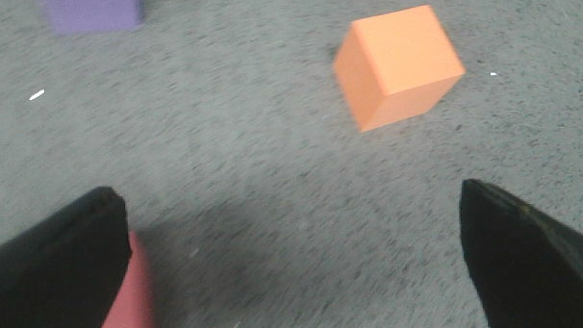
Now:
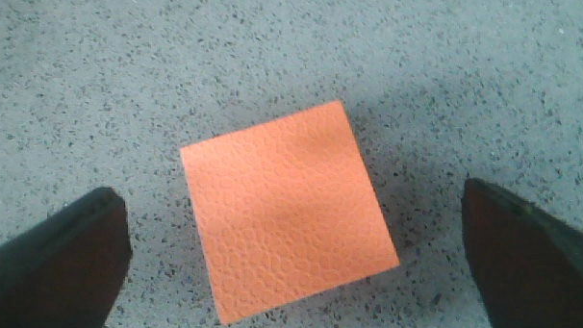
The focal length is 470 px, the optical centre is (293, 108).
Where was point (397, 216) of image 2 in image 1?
hidden
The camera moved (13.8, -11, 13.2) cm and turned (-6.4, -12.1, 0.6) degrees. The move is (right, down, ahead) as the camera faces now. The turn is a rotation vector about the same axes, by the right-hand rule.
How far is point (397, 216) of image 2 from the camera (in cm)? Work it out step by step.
In image 1: hidden, so can't triangulate
Depth ~ 21.5 cm
